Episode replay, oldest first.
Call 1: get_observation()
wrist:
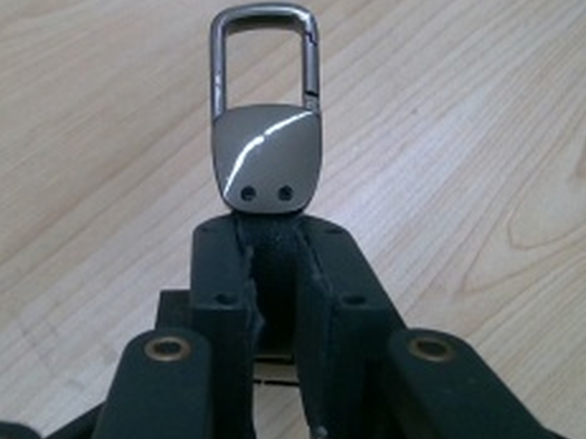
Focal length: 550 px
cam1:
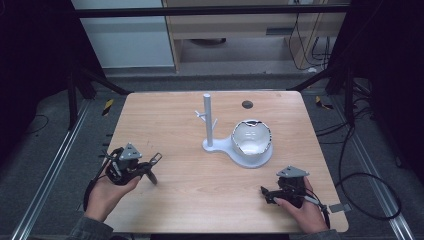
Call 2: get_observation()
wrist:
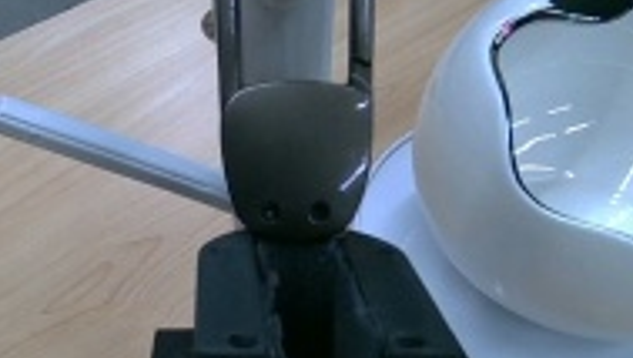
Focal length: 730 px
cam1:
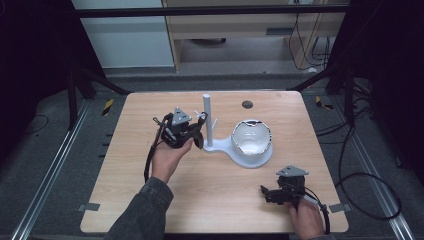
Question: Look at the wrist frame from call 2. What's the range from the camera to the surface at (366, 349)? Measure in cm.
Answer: It's 8.4 cm away.

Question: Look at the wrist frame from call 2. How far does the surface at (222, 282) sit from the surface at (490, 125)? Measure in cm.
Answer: My estimate is 15.3 cm.

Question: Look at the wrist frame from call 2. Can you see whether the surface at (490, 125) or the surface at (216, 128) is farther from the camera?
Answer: The surface at (216, 128) sits farther back.

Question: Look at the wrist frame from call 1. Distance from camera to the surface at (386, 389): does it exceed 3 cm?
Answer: yes

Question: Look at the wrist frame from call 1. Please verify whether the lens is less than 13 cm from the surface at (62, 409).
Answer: no

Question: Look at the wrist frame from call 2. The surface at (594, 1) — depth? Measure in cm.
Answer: Looks like 24.7 cm.

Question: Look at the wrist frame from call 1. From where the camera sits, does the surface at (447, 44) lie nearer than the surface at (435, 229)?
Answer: no

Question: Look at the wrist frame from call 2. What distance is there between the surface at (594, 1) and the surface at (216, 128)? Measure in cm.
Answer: Looks like 18.8 cm.

